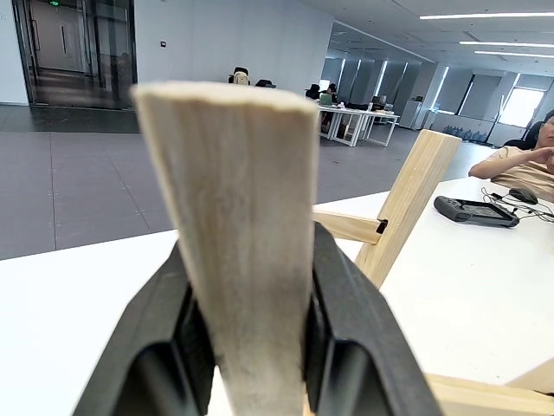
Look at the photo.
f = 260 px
**Tell me the distance from the viewpoint to the point at (533, 334).
a: 8.5 cm
b: 36.1 cm
c: 4.1 cm
d: 17.5 cm**
b

**What's the as-the-crow-flies distance from the point at (169, 264) to the point at (470, 368)?
a: 80.1 cm
b: 37.2 cm**
b

**what is distance of the point at (471, 218) to the camera
a: 34.1 cm
b: 17.0 cm
c: 137.1 cm
d: 68.4 cm**
d

**Estimate the distance between the camera and the point at (16, 376).
a: 21.6 cm
b: 5.7 cm
c: 13.8 cm
d: 8.9 cm**
a

**What is the depth value of the point at (493, 355)?
a: 31.6 cm
b: 14.6 cm**
a

**what depth is the point at (169, 264) at
a: 6.6 cm
b: 1.5 cm
c: 3.2 cm
d: 13.8 cm**
a

**Are the camera and the point at (470, 368) less than 20 cm apart?
a: Yes
b: No**
b

